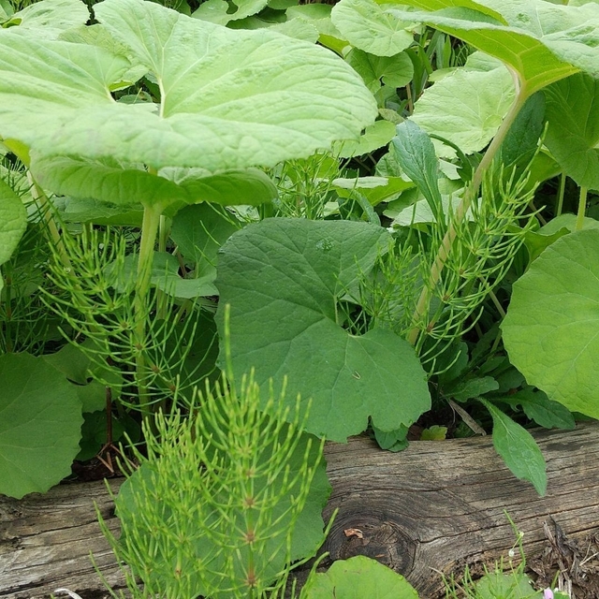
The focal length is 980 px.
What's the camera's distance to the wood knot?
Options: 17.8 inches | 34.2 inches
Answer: 34.2 inches
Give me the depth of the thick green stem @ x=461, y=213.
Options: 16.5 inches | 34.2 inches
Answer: 34.2 inches
